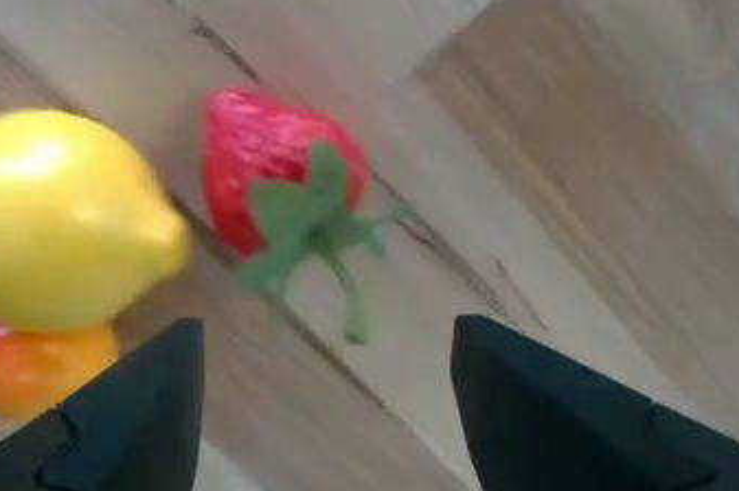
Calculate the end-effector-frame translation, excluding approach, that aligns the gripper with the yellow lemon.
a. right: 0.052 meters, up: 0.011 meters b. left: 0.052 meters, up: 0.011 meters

b.

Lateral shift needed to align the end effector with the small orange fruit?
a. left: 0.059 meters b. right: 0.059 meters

a.

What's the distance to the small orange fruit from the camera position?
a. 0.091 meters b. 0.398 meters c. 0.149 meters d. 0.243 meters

c.

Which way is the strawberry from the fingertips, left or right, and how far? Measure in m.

Left: 0.010 meters.

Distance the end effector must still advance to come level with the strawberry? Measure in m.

0.022 meters.

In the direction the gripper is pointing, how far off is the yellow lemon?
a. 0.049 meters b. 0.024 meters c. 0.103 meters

b.

